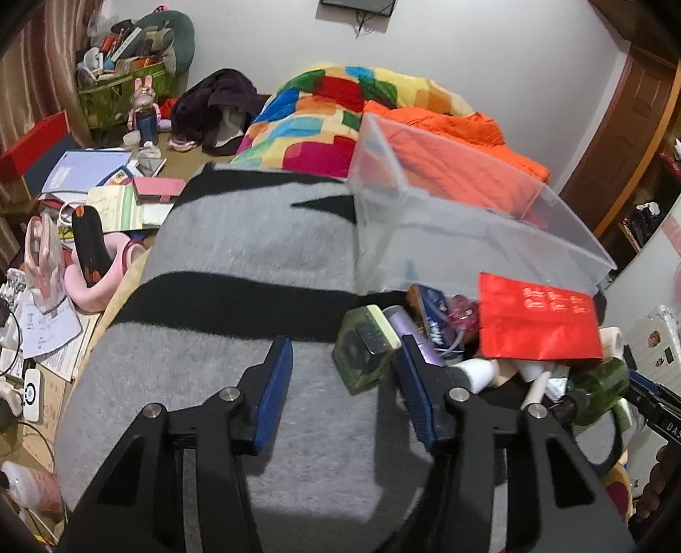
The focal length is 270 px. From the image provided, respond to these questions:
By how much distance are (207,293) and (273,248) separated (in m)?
0.05

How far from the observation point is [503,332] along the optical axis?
137 millimetres

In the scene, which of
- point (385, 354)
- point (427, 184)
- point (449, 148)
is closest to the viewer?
point (385, 354)

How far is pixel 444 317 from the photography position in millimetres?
158

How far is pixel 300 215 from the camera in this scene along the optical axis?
0.20m

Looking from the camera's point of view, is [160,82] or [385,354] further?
[160,82]

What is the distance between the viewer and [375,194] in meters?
0.17

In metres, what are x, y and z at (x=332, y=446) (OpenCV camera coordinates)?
(-0.004, 0.075, 0.104)

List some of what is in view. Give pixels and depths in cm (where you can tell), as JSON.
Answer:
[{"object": "small olive-green box", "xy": [365, 350], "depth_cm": 11.2}, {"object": "white-tipped tube", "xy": [476, 373], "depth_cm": 12.2}, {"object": "purple-capped tube", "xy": [412, 331]}]

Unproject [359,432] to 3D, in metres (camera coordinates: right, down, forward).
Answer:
(0.008, 0.072, 0.111)

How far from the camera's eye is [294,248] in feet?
0.59

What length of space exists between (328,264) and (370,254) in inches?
1.34

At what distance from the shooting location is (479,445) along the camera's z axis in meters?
0.05

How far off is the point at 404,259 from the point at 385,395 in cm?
7.7

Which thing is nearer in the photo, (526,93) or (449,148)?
(449,148)

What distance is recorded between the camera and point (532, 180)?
0.27 m

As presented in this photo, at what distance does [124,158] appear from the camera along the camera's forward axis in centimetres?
50.2

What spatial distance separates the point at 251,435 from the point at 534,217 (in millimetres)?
387
